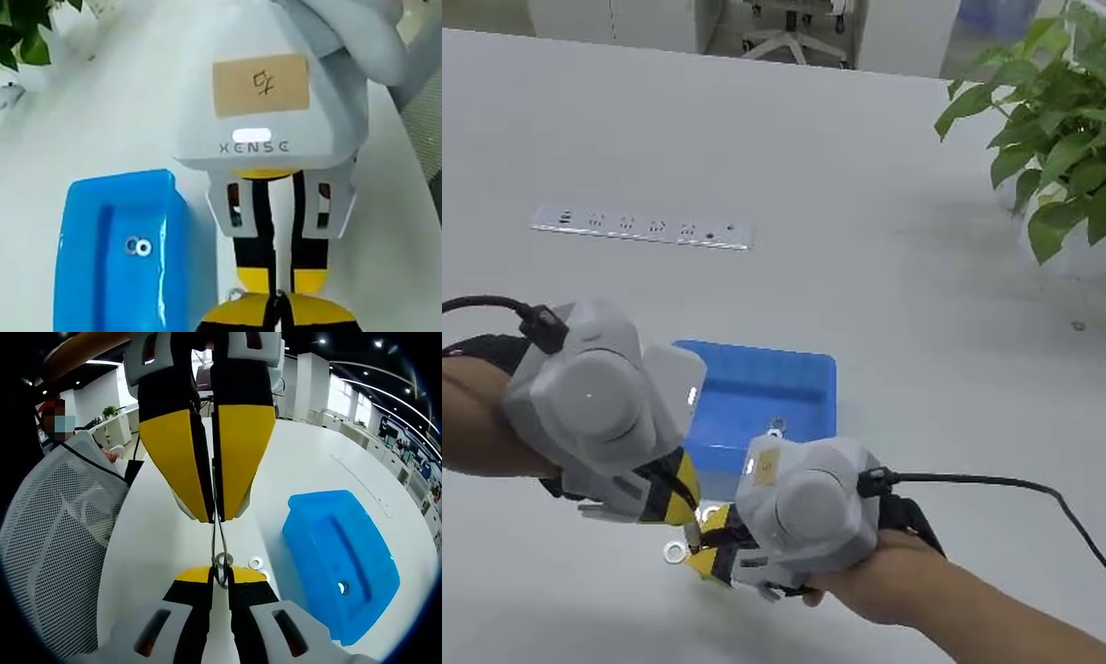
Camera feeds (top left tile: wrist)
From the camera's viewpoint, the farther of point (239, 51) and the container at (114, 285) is the container at (114, 285).
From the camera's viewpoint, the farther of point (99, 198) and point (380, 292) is point (99, 198).
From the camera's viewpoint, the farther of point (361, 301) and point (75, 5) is point (75, 5).
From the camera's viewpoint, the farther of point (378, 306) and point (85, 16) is point (85, 16).
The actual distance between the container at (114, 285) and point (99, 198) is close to 8.9 centimetres.
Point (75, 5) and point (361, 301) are 64.2 centimetres apart.
